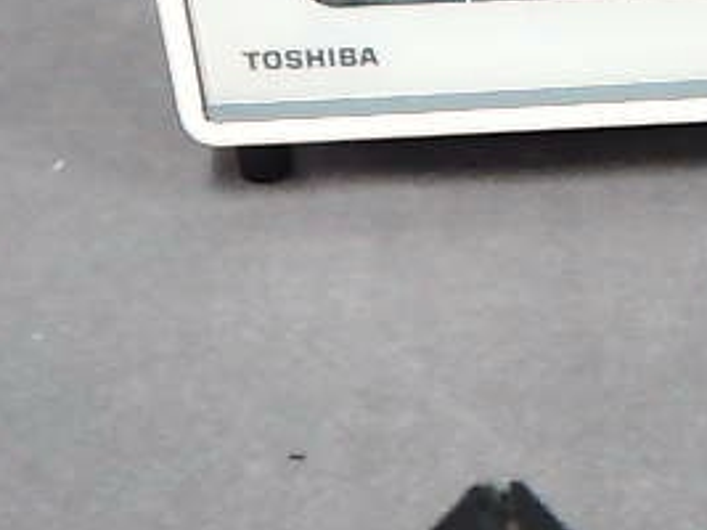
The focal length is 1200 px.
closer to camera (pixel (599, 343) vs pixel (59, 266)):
pixel (599, 343)
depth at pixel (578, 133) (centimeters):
42.7
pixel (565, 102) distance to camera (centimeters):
36.9
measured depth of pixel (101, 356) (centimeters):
34.5
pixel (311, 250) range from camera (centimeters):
38.0
